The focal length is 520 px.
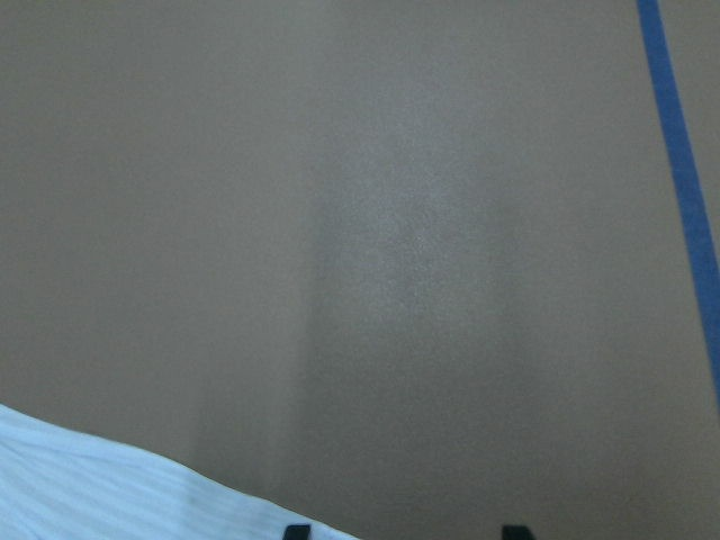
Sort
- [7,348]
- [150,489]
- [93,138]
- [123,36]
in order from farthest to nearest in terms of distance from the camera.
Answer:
[123,36], [93,138], [7,348], [150,489]

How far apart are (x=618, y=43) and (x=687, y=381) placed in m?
0.157

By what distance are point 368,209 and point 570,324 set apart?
0.089 m

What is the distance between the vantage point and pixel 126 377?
191 mm

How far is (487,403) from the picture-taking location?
179mm

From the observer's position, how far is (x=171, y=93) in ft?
0.802

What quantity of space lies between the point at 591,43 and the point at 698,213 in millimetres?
95

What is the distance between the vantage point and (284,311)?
0.198 meters

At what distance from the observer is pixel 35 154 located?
23.5 cm

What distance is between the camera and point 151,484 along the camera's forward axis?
0.570 feet

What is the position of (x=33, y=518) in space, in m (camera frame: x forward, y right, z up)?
(0.171, -0.109, -0.083)

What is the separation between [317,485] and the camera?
172 mm

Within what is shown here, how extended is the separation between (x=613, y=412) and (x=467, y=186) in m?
0.100

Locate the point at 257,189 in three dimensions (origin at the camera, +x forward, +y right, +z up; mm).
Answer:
(220, -44, 33)

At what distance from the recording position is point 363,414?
180mm

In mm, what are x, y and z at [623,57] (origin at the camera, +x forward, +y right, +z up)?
(238, 120, 96)

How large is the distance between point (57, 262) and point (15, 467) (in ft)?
0.258

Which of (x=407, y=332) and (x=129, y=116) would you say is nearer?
(x=407, y=332)

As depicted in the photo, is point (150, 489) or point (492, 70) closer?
point (150, 489)

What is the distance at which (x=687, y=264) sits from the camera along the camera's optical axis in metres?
0.195

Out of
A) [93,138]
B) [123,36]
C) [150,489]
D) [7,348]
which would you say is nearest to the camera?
[150,489]

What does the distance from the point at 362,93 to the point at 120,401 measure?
16.3cm

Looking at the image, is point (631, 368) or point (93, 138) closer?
point (631, 368)
